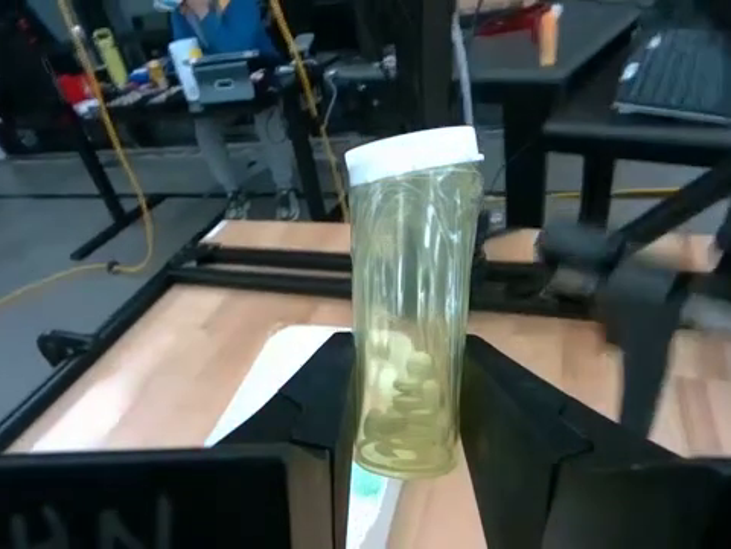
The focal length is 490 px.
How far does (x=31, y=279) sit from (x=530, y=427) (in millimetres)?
3298

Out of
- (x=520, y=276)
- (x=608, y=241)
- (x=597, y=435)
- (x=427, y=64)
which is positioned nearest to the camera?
(x=597, y=435)

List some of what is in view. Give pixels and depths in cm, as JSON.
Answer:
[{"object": "white cap", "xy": [414, 154], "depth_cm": 9.1}]

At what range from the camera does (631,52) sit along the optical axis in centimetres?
92.6

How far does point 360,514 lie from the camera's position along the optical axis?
14.94 inches

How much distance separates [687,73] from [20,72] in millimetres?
2542

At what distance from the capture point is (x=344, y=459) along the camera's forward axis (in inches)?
2.77

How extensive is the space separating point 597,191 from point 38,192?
4.276 meters

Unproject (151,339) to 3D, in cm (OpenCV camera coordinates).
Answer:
(-27.3, 8.3, 62.7)

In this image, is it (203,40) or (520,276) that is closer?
(520,276)

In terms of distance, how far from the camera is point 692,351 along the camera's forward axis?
1.549 ft

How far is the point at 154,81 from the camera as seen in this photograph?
7.954 feet

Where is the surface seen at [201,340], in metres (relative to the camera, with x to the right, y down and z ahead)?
(-0.203, 0.082, 0.608)

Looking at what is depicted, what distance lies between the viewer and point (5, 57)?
2157mm

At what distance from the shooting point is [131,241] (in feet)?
9.764

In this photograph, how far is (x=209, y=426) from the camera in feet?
1.617

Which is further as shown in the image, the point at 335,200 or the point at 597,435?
the point at 335,200

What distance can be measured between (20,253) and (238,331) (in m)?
3.167
